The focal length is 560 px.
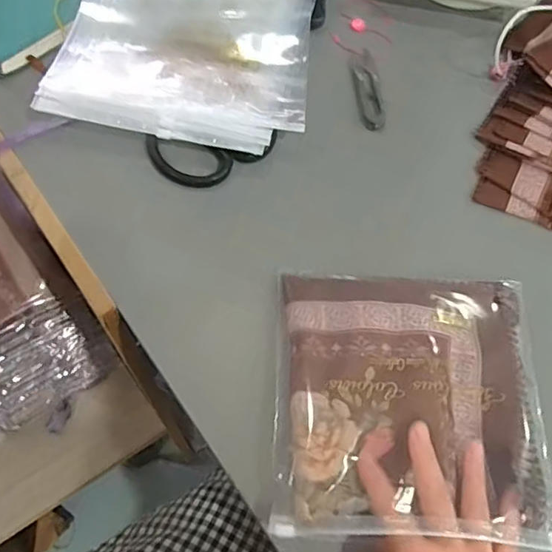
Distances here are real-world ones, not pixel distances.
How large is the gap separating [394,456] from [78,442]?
1.796ft

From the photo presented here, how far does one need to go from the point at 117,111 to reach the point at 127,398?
45.2cm

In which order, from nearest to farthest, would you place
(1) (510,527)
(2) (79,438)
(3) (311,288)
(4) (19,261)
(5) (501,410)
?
(1) (510,527) → (5) (501,410) → (3) (311,288) → (4) (19,261) → (2) (79,438)

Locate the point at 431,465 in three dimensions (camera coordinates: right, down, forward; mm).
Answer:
(101, 123, 363)

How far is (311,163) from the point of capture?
0.51 meters

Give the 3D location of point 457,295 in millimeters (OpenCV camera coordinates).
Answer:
(141, 16, 441)

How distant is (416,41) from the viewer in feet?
1.96

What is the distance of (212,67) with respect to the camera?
538mm

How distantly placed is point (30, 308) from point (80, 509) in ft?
1.85

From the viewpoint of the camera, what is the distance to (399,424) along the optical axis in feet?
1.27

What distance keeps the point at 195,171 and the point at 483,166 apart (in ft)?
0.85

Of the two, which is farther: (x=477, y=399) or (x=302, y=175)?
(x=302, y=175)

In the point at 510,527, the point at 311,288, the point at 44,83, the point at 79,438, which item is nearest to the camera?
the point at 510,527

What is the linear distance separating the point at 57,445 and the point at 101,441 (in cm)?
6.0

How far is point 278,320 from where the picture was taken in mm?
437

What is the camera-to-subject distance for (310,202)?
1.644 feet

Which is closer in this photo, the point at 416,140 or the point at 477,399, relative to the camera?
the point at 477,399

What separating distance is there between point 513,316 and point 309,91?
0.885ft

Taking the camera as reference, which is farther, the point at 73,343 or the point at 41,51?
the point at 73,343

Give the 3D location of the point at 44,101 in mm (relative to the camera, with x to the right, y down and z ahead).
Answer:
(-201, -152, 493)

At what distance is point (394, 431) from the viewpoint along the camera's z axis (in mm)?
387

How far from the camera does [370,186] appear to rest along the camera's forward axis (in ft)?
1.68

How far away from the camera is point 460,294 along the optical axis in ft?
1.45
